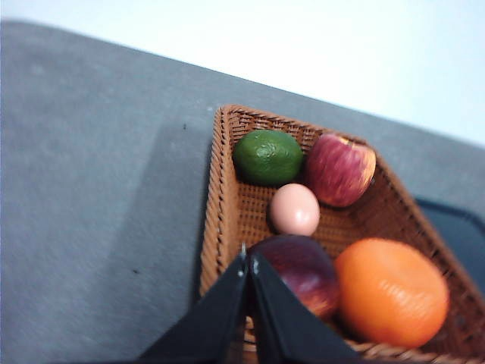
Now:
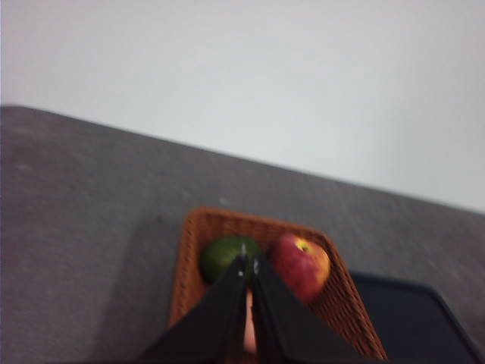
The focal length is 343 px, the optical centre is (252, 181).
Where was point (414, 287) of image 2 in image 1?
[456, 207]
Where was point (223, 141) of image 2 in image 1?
[246, 66]
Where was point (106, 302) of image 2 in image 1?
[135, 189]
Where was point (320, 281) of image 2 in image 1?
[365, 179]
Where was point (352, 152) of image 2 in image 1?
[385, 82]
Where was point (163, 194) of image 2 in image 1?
[186, 106]
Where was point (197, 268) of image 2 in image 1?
[232, 159]
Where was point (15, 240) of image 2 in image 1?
[33, 127]
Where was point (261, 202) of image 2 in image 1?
hidden
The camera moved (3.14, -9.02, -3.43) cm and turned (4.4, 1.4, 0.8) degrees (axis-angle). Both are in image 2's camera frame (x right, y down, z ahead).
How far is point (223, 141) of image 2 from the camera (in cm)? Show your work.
Match in image 1: (246, 66)
Lens distortion: small
Corrected for the turn = (246, 66) rotated by (-4.4, -1.4, -0.8) degrees = (236, 95)
Shift in y = 95 - 141 = -46 px
Pixels from centre = 95 - 181 = -86 px
Depth = (focal length * move down - pixels from centre * move ahead) / shift = (343 * (-9.02) - (-86) * (-3.43)) / (-46) = (-3093.86 - 294.98) / (-46) = -3388.84 / (-46) = 73.7 cm
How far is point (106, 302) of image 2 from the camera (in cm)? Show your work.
Match in image 1: (135, 189)
Lens distortion: small
Corrected for the turn = (135, 189) rotated by (-4.4, -1.4, -0.8) degrees = (125, 217)
Shift in y = 217 - 302 = -85 px
Pixels from centre = 217 - 181 = 36 px
Depth = (focal length * move down - pixels from centre * move ahead) / shift = (343 * (-9.02) - 36 * (-3.43)) / (-85) = (-3093.86 - (-123.48)) / (-85) = -2970.38 / (-85) = 34.9 cm
